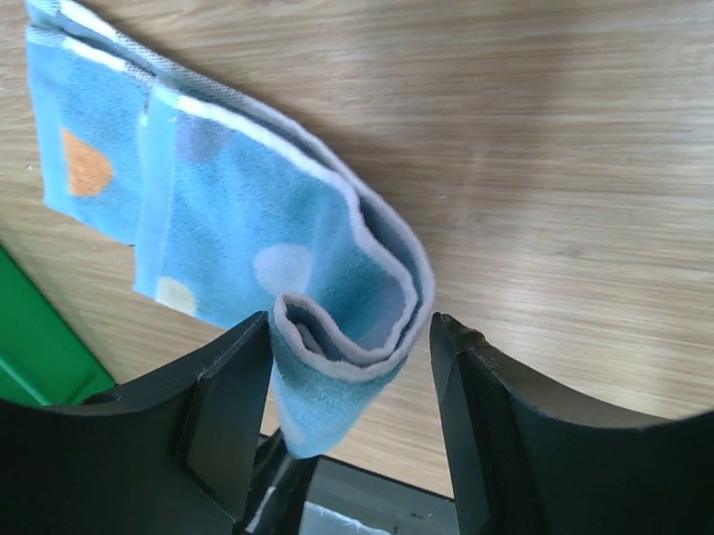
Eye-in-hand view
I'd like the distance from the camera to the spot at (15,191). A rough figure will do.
about 0.30 m
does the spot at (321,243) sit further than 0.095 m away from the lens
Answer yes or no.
yes
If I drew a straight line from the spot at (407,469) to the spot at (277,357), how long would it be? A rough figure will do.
about 0.24 m
